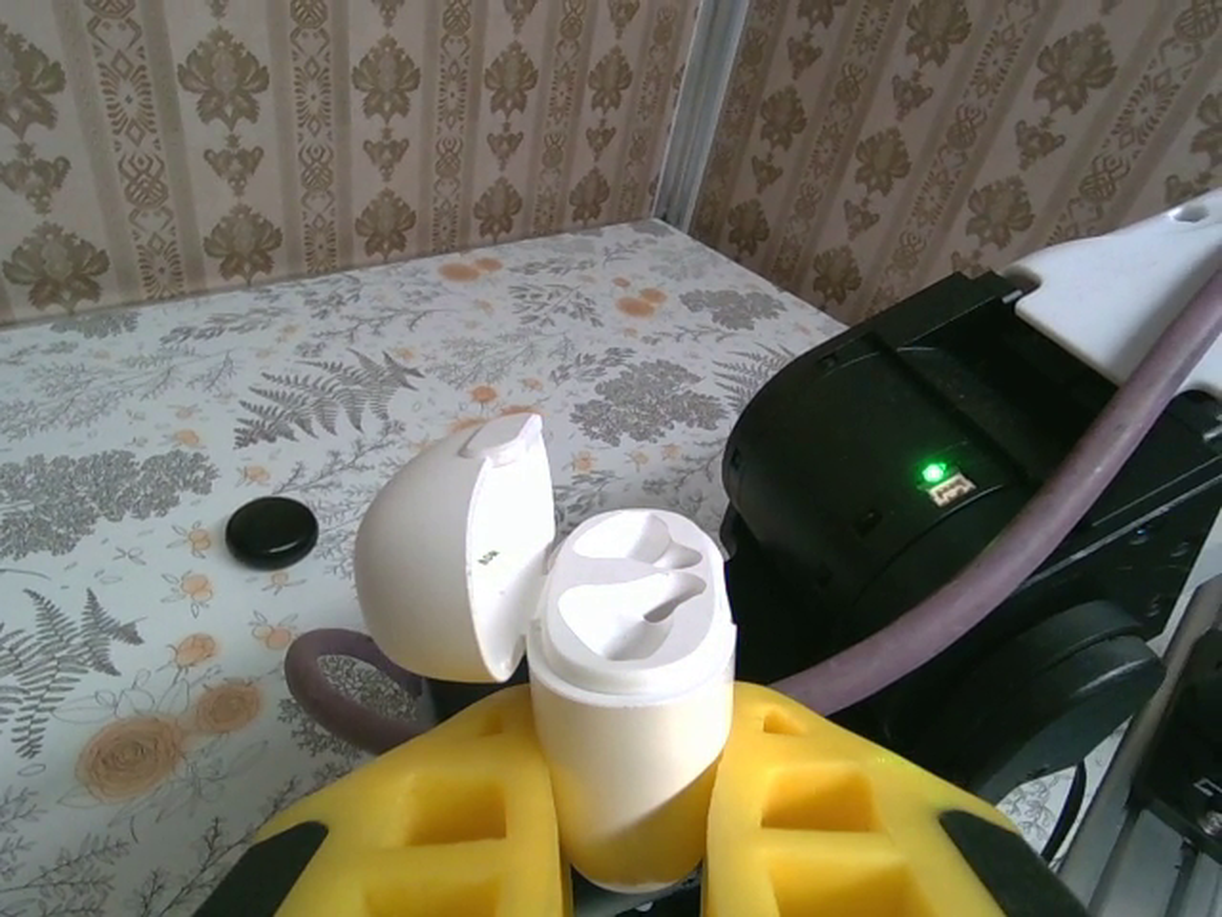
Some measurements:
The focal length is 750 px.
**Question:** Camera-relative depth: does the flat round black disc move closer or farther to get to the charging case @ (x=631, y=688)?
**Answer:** closer

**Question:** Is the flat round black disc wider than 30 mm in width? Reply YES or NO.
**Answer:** YES

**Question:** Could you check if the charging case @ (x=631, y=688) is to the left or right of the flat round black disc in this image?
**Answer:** right

